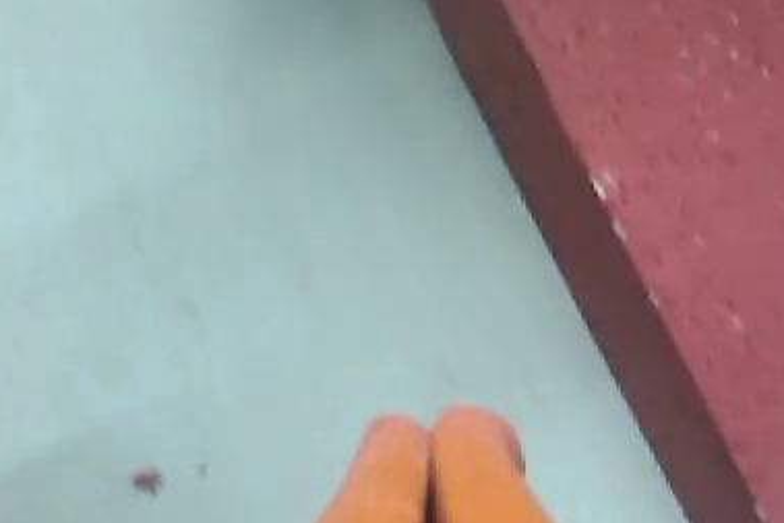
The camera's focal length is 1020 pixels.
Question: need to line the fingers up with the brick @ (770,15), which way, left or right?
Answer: Right, as far as I can tell.

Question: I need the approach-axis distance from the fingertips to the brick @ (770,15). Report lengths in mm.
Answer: About 90 millimetres, forward only.

